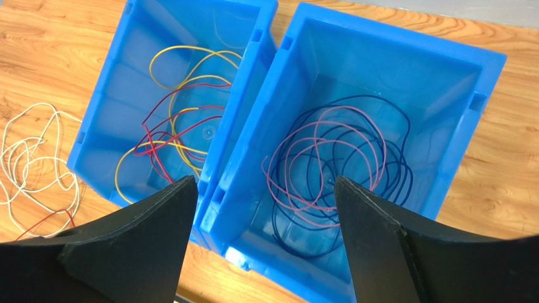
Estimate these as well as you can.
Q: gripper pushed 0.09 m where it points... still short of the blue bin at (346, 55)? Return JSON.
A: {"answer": true}
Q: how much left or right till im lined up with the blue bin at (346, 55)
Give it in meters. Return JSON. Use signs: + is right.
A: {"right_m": 0.074}
